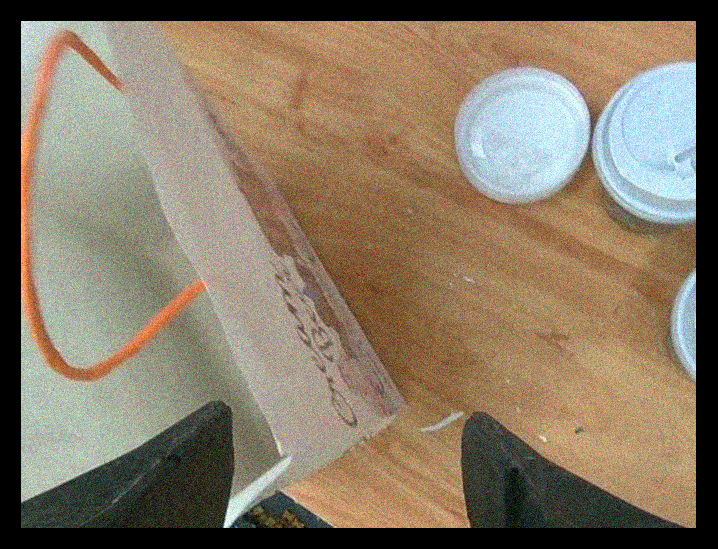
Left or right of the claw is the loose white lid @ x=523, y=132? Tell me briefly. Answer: Right, that's it.
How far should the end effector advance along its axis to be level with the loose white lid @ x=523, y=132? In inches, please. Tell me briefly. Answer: Estimated 12.1 inches.
